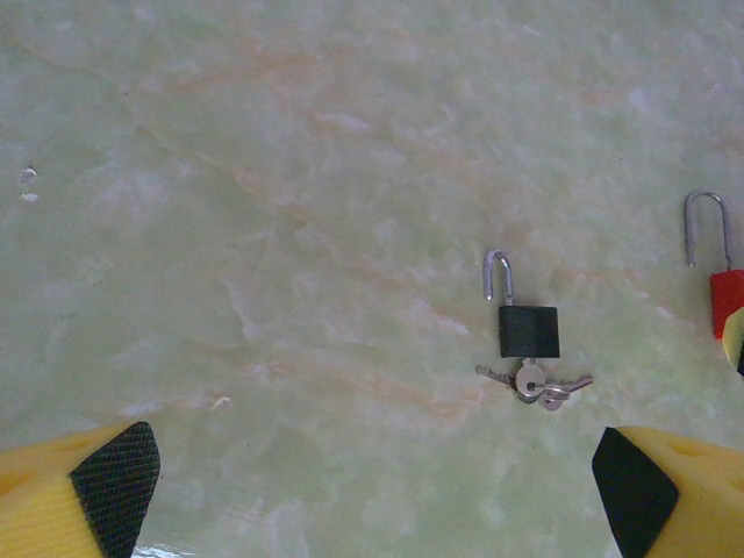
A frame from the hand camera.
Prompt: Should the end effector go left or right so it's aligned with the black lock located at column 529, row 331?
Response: The lateral correction needed for the black lock located at column 529, row 331 is to the right.

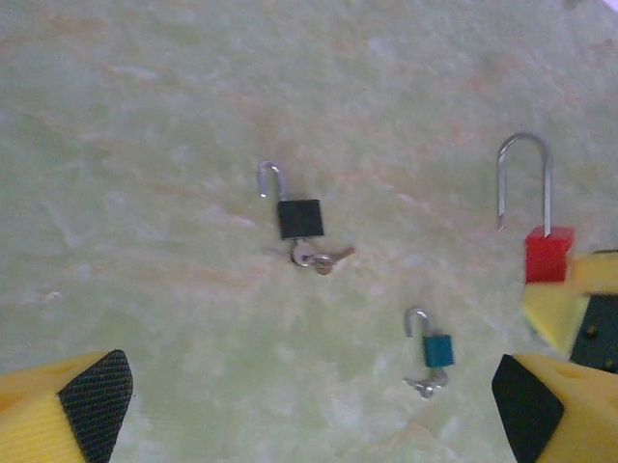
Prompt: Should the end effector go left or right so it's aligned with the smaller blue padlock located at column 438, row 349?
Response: The lateral correction needed for the smaller blue padlock located at column 438, row 349 is to the right.

